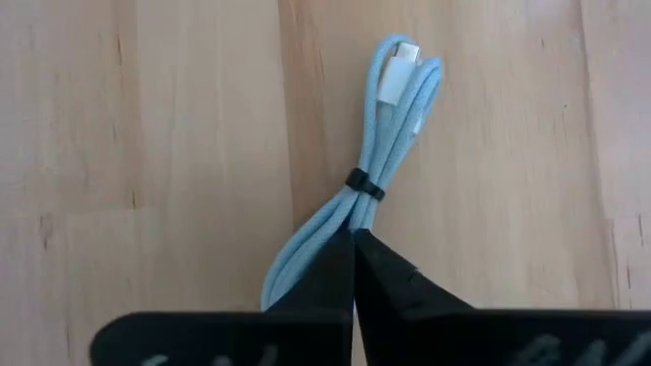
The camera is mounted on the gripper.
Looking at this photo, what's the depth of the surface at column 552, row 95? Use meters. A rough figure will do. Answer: The surface at column 552, row 95 sits about 0.14 meters away.
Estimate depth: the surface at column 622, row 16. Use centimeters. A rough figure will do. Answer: 15 centimeters or so.
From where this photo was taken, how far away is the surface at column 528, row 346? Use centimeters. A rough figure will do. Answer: About 4 centimeters from the camera.
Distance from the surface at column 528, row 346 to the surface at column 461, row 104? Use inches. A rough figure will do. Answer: My estimate is 4 inches.
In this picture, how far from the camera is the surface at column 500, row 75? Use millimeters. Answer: About 131 millimeters.
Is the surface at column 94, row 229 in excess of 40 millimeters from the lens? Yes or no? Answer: yes
